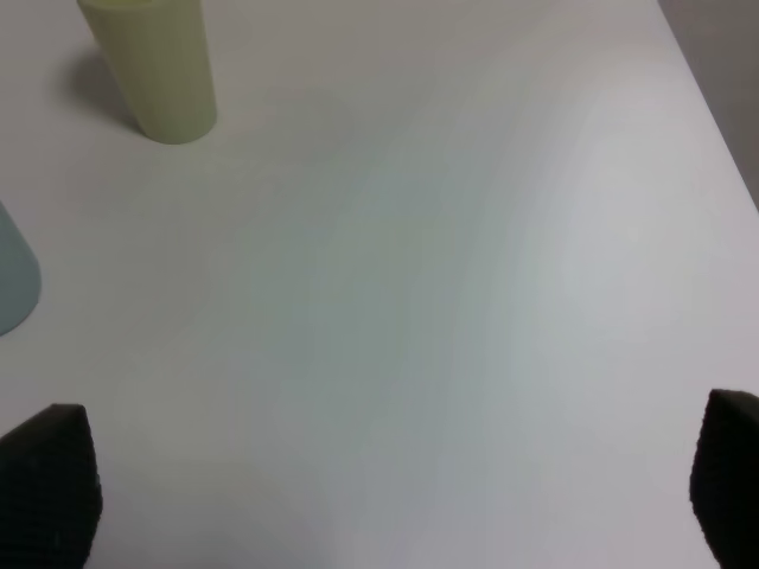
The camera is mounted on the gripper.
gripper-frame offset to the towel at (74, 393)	Not found.
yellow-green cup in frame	Yes.
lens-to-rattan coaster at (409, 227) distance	Not in this picture.
